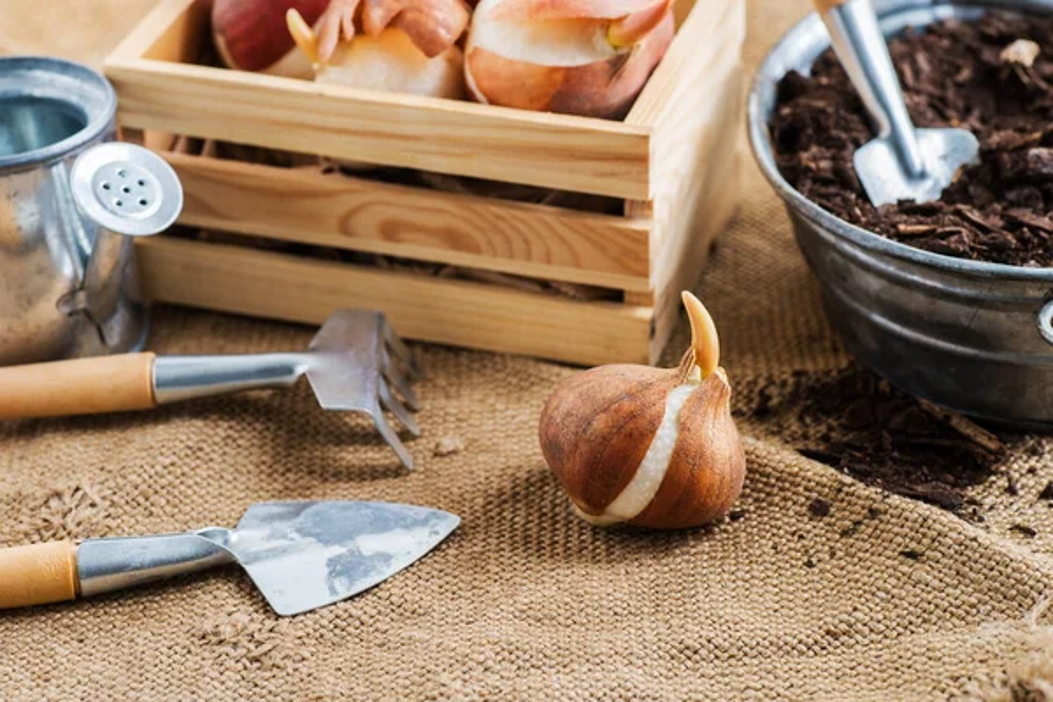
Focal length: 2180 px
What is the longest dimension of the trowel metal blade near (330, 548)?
5.1 cm.
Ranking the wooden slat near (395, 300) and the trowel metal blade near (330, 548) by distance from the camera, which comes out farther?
The wooden slat.
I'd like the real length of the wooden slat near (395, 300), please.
13.8 cm.
